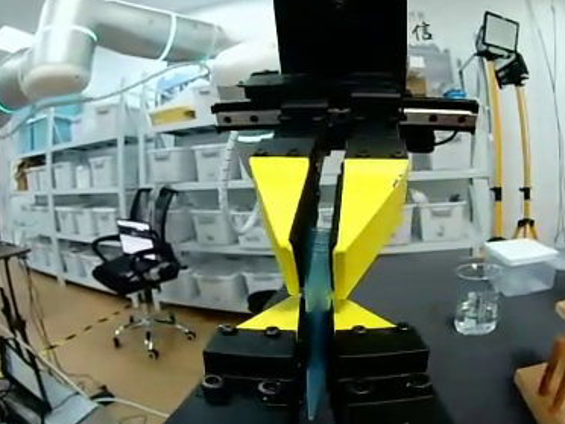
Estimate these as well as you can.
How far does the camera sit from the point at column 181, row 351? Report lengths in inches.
66.2 in

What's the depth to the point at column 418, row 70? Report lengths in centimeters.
174.6 cm

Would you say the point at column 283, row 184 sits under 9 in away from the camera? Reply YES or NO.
YES

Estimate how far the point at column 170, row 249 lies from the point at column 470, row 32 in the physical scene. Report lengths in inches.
103.8 in

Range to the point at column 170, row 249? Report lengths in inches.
70.1 in

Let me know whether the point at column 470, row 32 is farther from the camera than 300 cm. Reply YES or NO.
NO

